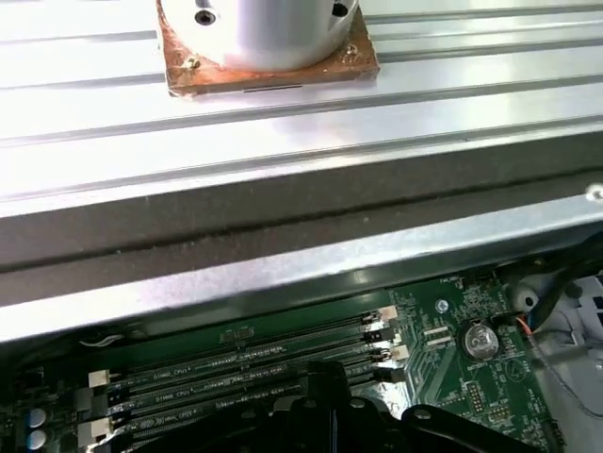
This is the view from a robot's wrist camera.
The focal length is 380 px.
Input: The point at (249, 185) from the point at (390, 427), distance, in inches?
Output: 3.2
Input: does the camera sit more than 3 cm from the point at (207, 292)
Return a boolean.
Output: true
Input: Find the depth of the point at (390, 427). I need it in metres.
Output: 0.104
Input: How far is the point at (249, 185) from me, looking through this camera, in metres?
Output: 0.062
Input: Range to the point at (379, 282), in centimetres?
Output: 19.9
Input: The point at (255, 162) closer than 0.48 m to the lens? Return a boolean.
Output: true
